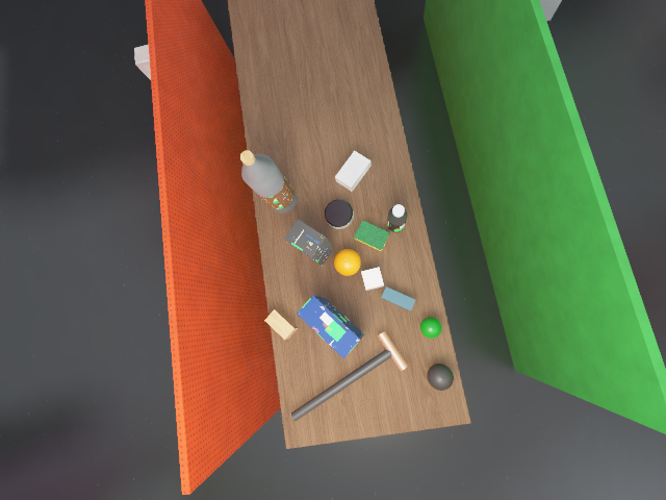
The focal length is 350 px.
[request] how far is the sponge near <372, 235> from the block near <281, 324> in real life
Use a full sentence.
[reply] Measured point to point, the block near <281, 324> and the sponge near <372, 235> are 36.1 centimetres apart.
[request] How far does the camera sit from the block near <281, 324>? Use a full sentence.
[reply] The range from the camera to the block near <281, 324> is 99.1 centimetres.
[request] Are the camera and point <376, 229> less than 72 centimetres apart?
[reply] nope
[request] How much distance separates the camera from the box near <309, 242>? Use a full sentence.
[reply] The box near <309, 242> sits 90.2 centimetres from the camera.
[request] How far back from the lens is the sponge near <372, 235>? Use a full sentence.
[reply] The camera's distance to the sponge near <372, 235> comes out to 102.2 centimetres.
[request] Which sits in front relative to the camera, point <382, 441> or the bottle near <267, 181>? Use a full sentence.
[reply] Of the bottle near <267, 181> and point <382, 441>, the one nearer the lens is the bottle near <267, 181>.
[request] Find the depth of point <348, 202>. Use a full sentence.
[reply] Judging by eye, point <348, 202> is 104.2 centimetres from the camera.
